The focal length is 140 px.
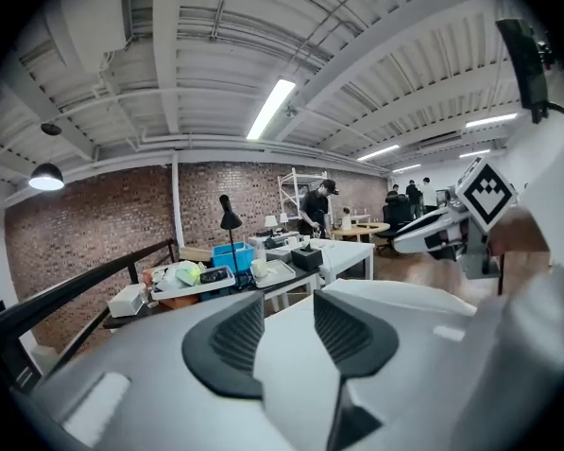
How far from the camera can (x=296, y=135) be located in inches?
120.39

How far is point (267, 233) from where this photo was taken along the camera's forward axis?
2.44 metres

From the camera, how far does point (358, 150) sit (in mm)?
4249

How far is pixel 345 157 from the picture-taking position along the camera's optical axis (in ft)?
12.19

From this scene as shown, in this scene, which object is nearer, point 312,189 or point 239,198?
point 239,198

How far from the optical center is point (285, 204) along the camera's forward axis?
130.43 inches

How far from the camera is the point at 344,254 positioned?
38.96 inches

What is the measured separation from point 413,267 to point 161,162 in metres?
4.80

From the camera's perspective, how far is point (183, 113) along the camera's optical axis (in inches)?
67.09

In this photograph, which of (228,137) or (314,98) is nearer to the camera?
(314,98)

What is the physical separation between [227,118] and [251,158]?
986 millimetres

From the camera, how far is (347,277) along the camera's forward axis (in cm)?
206.4

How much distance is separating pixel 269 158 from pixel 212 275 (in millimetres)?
3095

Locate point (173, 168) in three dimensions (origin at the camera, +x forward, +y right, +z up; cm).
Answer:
(210.7, -194.9, 100.3)

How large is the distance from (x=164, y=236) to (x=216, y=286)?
7.911 feet

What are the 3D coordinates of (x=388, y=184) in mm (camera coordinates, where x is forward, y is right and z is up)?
(5706, 5072, 1916)

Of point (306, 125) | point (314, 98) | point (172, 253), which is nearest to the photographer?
point (314, 98)

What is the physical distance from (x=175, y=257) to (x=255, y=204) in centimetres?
187.4

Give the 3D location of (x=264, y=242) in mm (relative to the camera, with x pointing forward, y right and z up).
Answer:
(2107, -266, -253)

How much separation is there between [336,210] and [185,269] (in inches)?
167.08

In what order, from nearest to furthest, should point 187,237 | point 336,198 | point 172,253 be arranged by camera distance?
point 172,253
point 187,237
point 336,198

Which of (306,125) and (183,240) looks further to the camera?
(306,125)

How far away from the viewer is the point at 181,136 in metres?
1.82
